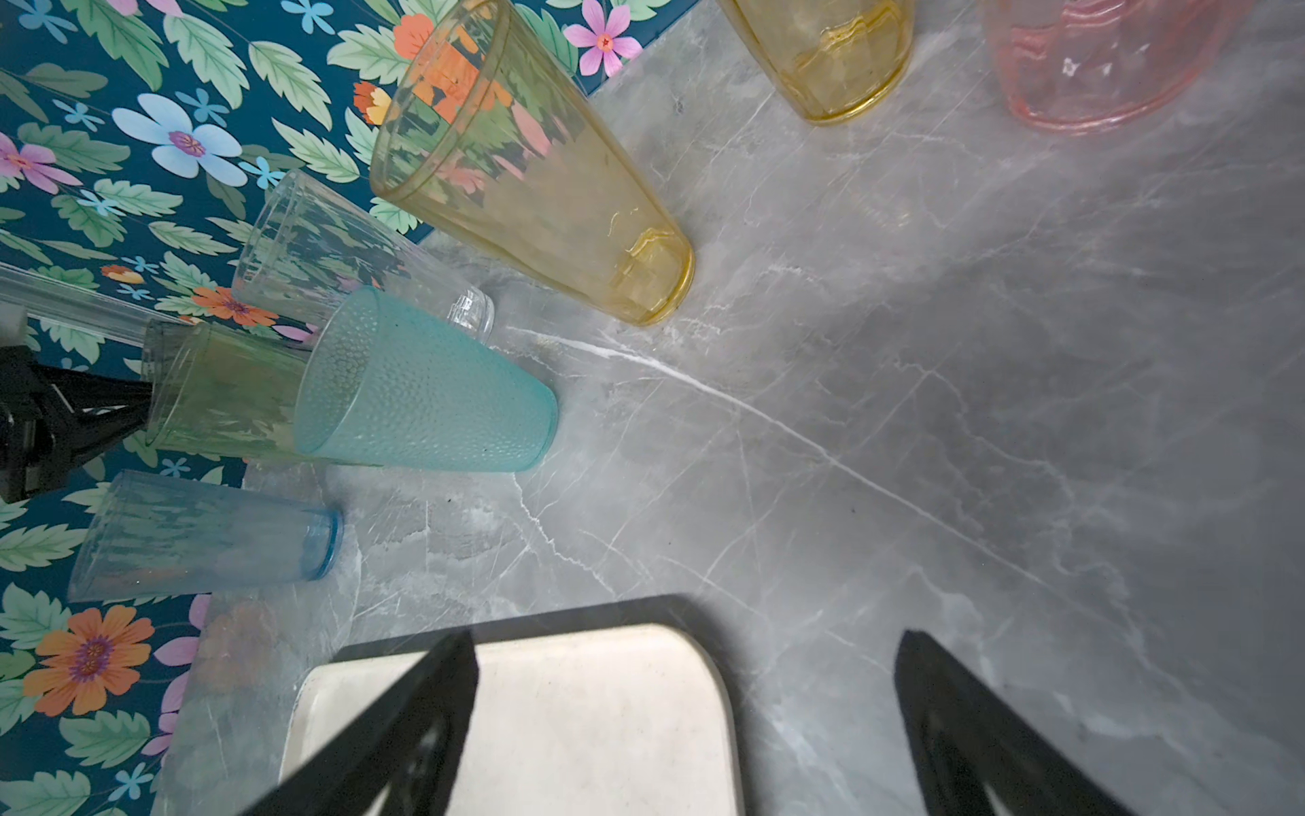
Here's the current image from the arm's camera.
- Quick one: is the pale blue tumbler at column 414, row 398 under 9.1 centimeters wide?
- Yes.
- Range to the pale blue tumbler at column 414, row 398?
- Approximately 21.3 centimeters.
